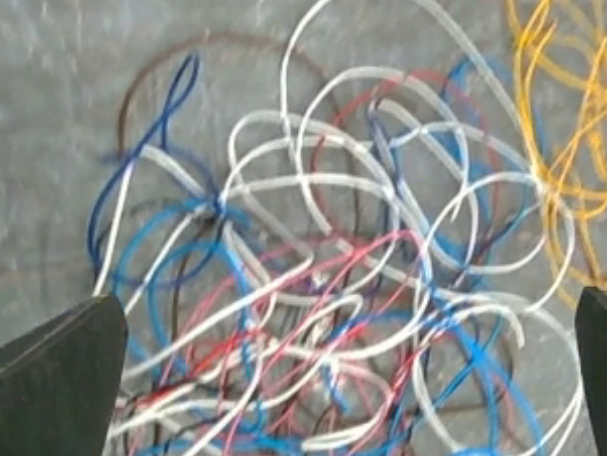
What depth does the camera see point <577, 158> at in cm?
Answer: Around 44.3 centimeters
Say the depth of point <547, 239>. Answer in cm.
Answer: Around 41.9 centimeters
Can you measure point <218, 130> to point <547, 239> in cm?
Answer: Around 19.8 centimeters
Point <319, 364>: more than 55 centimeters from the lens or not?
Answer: No
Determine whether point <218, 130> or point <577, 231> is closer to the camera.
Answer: Point <218, 130>
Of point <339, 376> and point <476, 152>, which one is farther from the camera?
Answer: Point <476, 152>
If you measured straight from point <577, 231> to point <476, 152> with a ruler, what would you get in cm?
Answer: Around 8.6 centimeters
